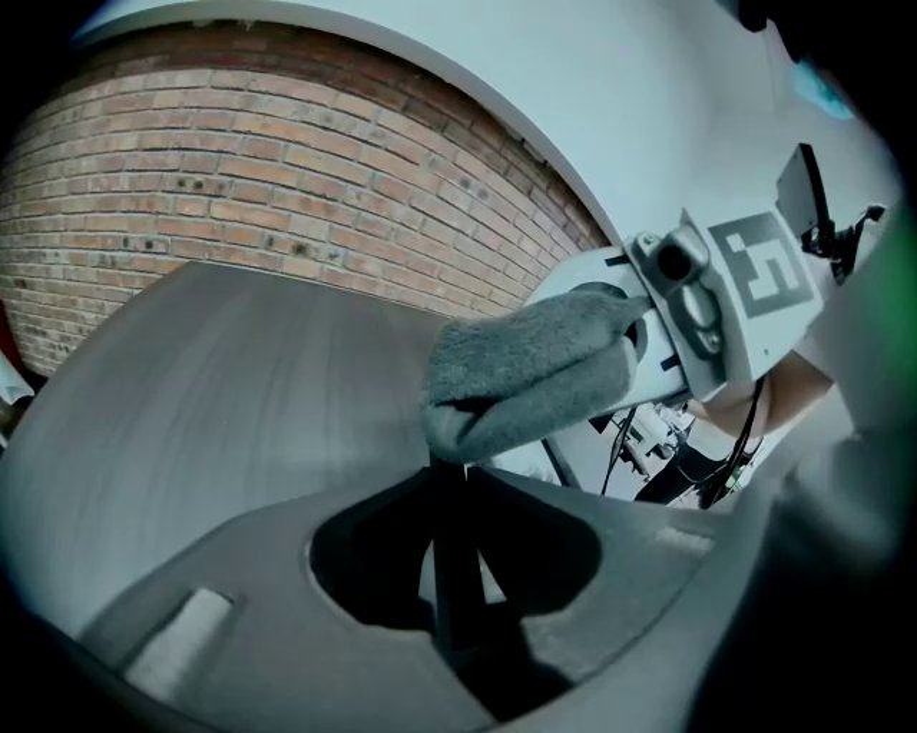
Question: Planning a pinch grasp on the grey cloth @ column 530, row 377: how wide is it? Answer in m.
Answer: 0.057 metres

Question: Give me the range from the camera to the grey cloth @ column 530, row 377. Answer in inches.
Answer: 3.5 inches

